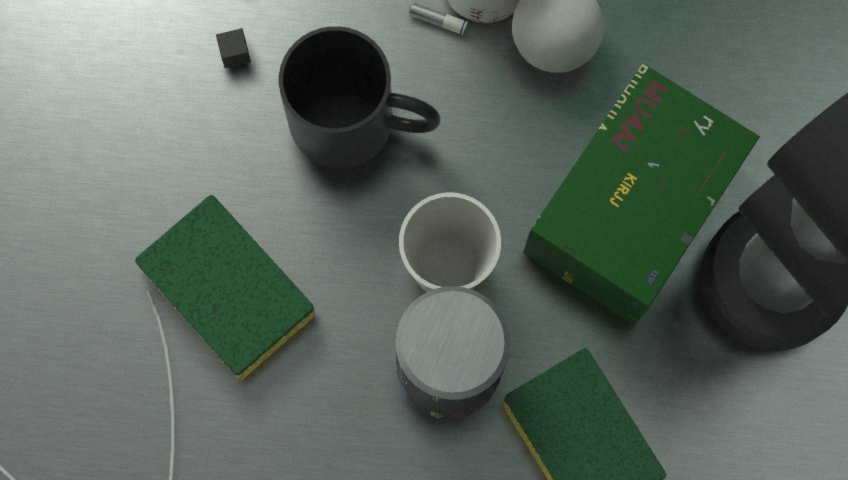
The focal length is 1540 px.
Prompt: Estimate depth: the battery located at column 438, row 18. A rough figure will do.
Response: 114 cm

Prompt: Depth of the sponge located at column 226, row 286 from the viewer? A rough figure will do.
Response: 108 cm

Prompt: The can located at column 451, row 351 and the mug located at column 342, row 96: which of them is farther from the lens?
Response: the mug

Prompt: I'd like the distance from the camera to pixel column 636, row 263. A rough figure will do.
Response: 104 cm

